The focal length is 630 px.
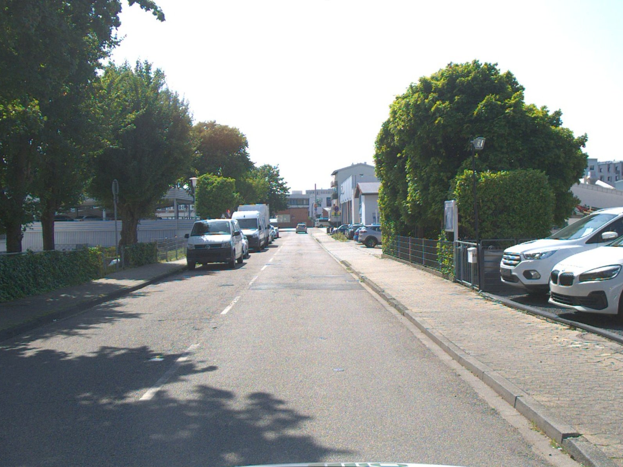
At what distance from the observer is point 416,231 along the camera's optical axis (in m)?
26.0

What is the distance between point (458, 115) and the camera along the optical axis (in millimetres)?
18166

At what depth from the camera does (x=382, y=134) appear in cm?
2436

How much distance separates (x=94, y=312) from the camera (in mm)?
13012

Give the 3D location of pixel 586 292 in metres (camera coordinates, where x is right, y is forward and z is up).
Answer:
(3.96, 8.99, -0.81)

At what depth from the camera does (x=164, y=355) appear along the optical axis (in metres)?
8.05

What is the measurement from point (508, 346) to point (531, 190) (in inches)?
363

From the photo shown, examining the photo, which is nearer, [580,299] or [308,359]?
[308,359]

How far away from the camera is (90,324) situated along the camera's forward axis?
11157 millimetres

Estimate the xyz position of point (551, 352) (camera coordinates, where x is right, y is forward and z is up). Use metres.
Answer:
(2.89, 7.52, -1.37)

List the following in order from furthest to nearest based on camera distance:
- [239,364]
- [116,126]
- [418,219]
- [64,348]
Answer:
1. [418,219]
2. [116,126]
3. [64,348]
4. [239,364]

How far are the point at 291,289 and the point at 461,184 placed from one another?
5.17m

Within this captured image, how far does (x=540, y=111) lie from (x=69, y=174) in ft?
46.8

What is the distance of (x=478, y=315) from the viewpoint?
1071 cm

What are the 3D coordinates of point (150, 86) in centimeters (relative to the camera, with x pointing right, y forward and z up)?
(-722, 2839, 632)

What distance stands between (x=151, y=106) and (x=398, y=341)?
62.7 feet

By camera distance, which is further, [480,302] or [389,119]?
[389,119]

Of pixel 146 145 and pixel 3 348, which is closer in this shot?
pixel 3 348

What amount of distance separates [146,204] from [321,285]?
13.2 metres

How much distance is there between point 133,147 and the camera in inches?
983

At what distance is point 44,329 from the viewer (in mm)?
11115

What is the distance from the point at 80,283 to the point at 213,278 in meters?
4.07

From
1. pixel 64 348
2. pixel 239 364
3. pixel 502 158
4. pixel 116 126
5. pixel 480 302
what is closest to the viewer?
pixel 239 364
